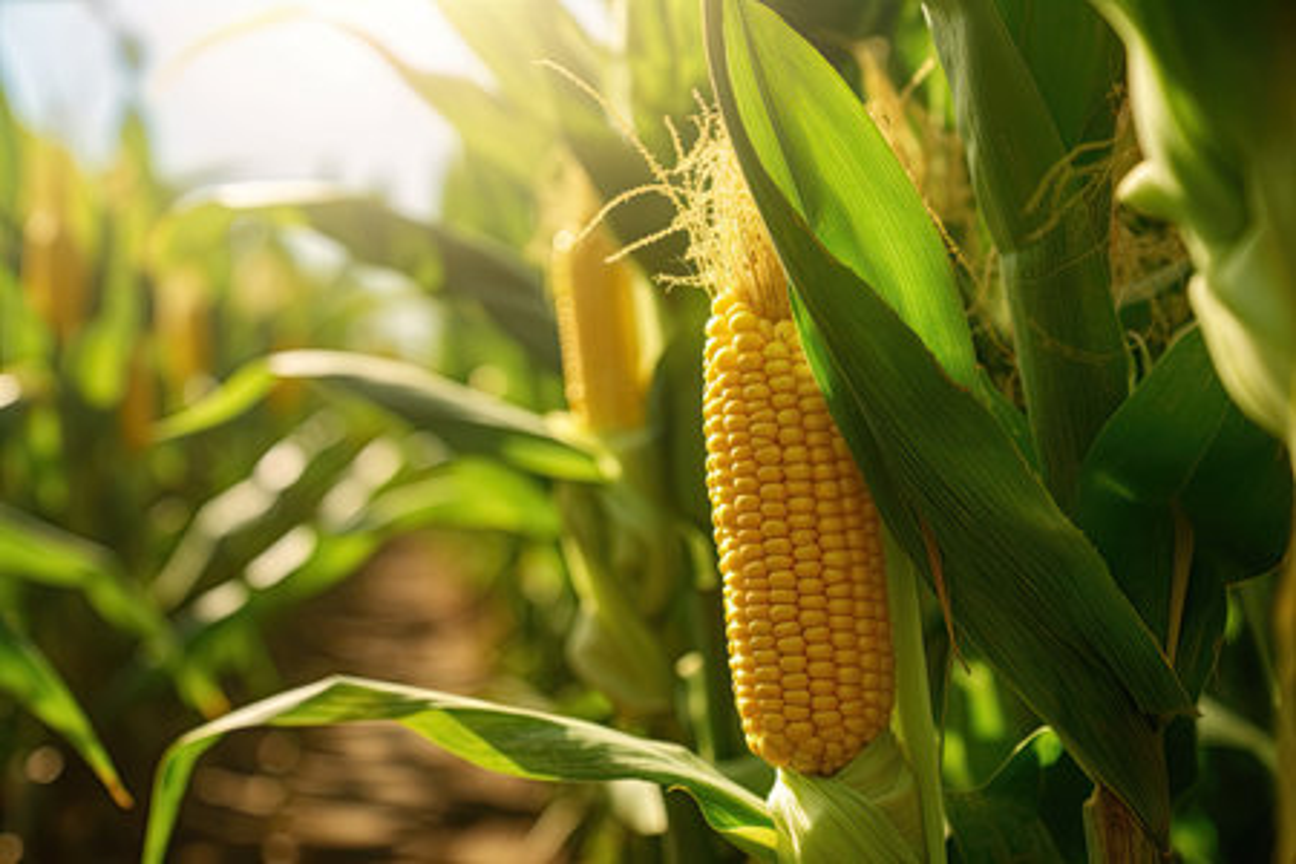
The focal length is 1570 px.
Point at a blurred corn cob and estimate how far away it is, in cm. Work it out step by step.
Position in the image: (597, 332)
Endpoints: (586, 214), (614, 430)
Size in pixels = sqrt((614 - 586)^2 + (430 - 214)^2) = 218 px
Physical size ≈ 13.6 cm
Distance from the camera = focal length * physical size / size in pixels = 1570 * 13.6 / 218 = 97.9 cm
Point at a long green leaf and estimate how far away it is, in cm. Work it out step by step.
Position in the image: (410, 404)
Endpoints: (162, 421), (594, 456)
Size in pixels = sqrt((594 - 162)^2 + (456 - 421)^2) = 433 px
Physical size ≈ 28.7 cm
Distance from the camera = focal length * physical size / size in pixels = 1570 * 28.7 / 433 = 104.1 cm
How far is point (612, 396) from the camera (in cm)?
97.6
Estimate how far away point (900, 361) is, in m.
0.622
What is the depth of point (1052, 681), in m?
0.650
